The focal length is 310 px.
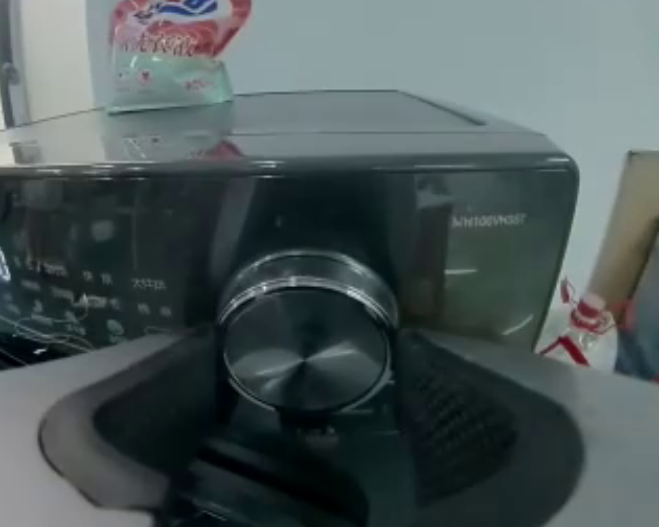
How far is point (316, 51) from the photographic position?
0.720 meters

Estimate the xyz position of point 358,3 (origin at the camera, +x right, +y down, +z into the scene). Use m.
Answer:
(0.091, -0.661, 0.640)

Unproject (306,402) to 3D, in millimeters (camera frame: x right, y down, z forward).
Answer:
(-7, 48, 110)

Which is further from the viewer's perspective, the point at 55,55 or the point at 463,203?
the point at 55,55

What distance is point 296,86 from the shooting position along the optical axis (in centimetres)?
77.9

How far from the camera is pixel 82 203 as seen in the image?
96mm

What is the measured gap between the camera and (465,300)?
127mm

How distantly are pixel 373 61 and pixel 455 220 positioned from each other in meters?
0.812

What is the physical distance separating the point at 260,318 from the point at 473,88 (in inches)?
35.80

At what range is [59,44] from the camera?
0.985 metres

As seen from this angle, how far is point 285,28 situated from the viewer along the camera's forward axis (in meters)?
0.687

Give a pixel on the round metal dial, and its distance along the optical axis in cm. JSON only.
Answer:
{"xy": [310, 333], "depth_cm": 9.9}

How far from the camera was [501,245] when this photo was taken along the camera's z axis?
10.9 centimetres

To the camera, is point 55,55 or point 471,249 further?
point 55,55

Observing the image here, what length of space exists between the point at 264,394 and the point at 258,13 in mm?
919

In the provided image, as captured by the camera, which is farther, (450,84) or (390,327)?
(450,84)

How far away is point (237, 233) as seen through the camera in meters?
0.101

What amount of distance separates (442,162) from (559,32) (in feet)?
3.268
